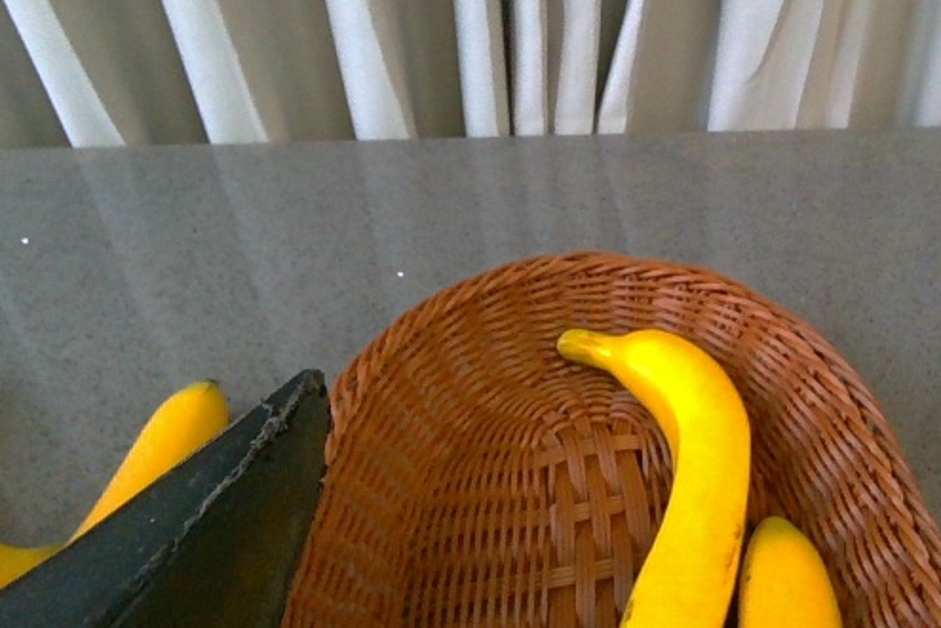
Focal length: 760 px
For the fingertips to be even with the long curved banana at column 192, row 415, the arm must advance 19 cm.
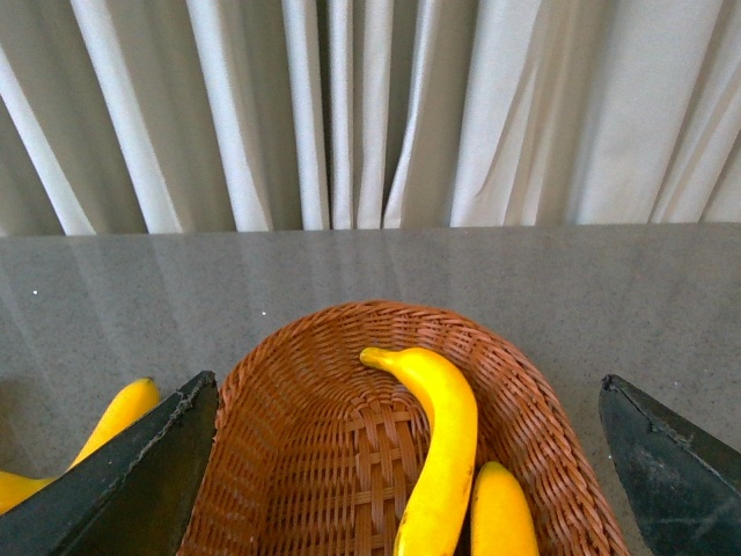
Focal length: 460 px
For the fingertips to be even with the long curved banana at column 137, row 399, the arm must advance 19 cm.
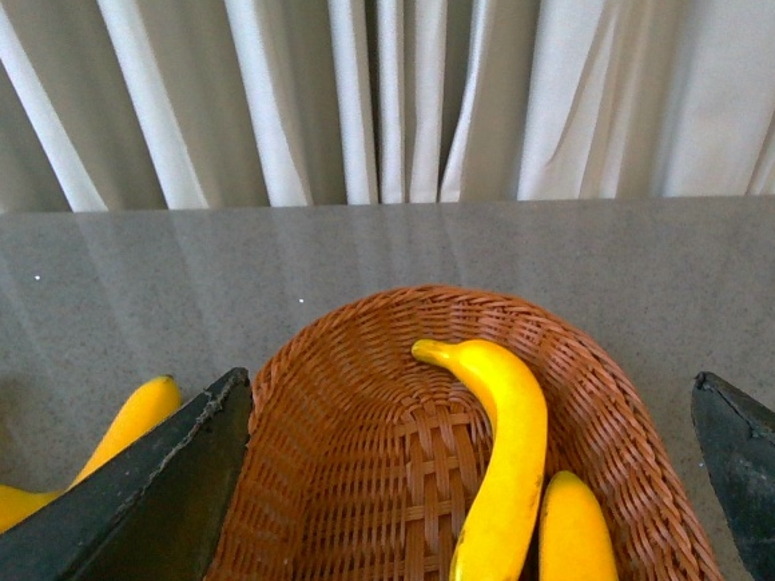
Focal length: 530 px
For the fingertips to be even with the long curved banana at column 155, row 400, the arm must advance 19 cm.
